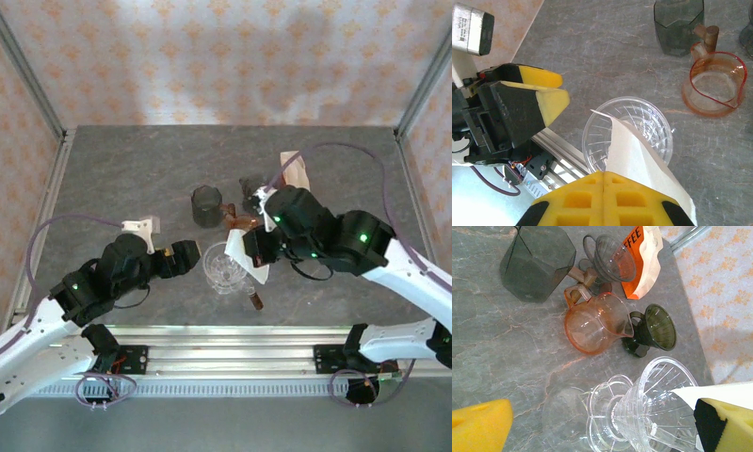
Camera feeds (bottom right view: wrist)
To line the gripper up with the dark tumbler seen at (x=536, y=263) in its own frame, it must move 56 mm up.
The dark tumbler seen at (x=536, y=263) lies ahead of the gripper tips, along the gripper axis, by 186 mm.
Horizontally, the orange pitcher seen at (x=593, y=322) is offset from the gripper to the left.
